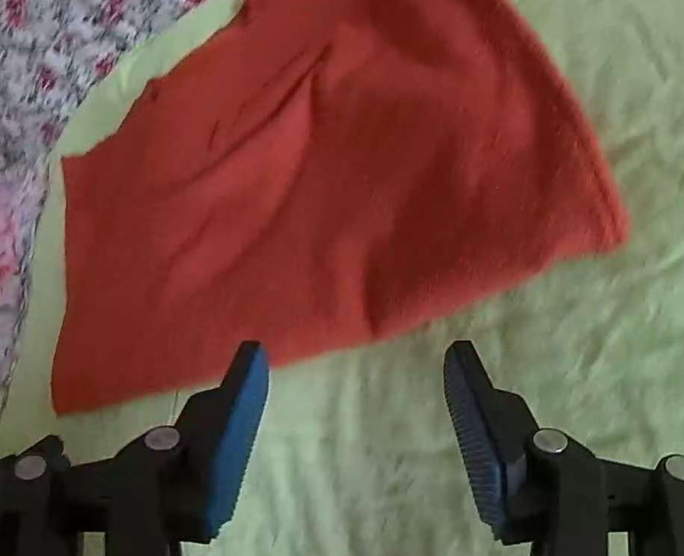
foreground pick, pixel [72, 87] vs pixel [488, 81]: pixel [488, 81]
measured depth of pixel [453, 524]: 6.4 inches
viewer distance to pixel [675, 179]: 5.4 inches
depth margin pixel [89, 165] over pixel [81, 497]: 14.3 inches
